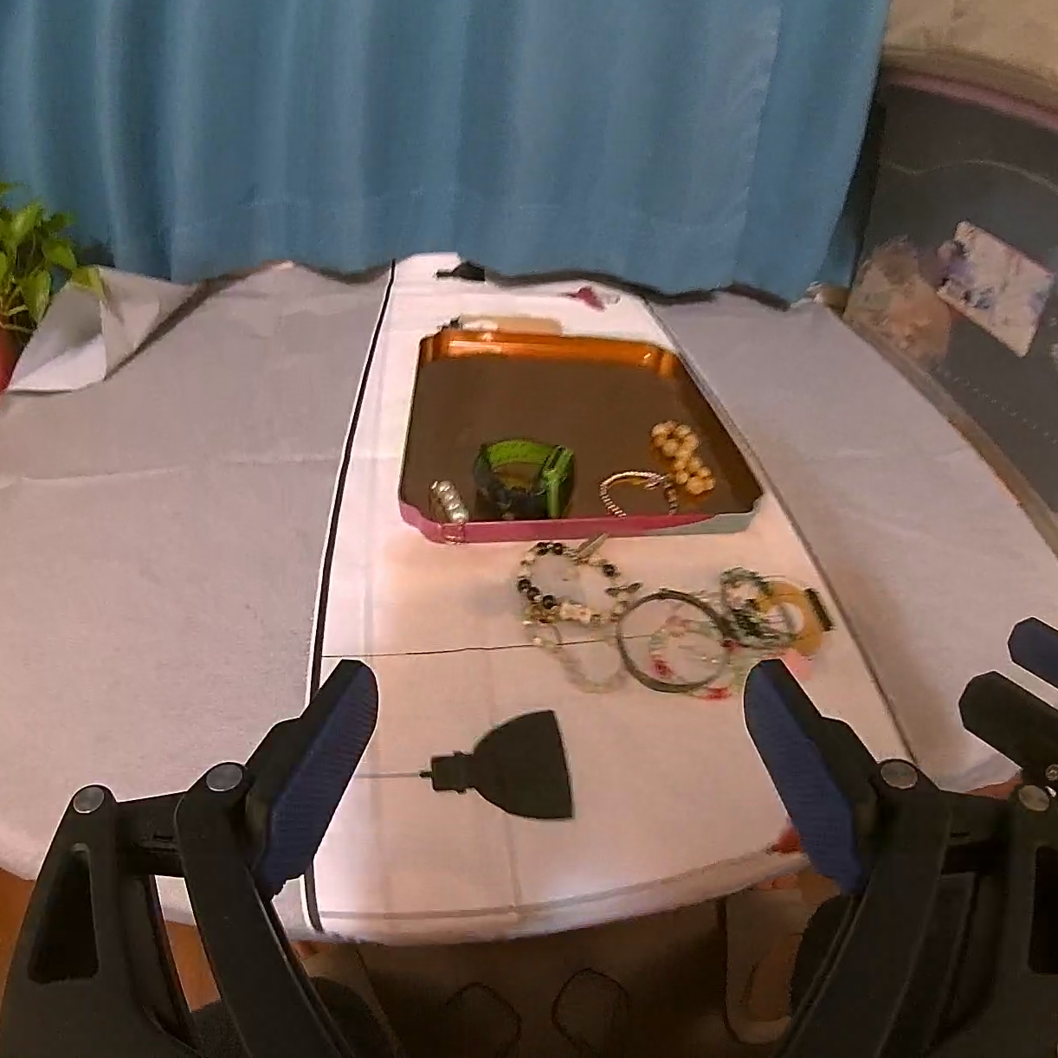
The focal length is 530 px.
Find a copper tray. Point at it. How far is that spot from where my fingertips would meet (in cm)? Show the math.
Where the fingertips would meet: pixel (558, 659), depth ≈ 13.1 cm
Copper tray: pixel (590, 395), depth ≈ 46.2 cm
Ahead = object depth - fingertip depth = 46.2 - 13.1 = 33.1 cm
Right of the fingertips ≈ 2.8 cm
Down from the fingertips ≈ -14.5 cm
Straight-line distance = √(ahead² + right² + down²) = √(33.1² + 2.8² + (-14.5)²) = 36.2 cm
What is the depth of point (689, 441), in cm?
39.6
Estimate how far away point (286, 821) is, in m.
0.064
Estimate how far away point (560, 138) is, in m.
0.483
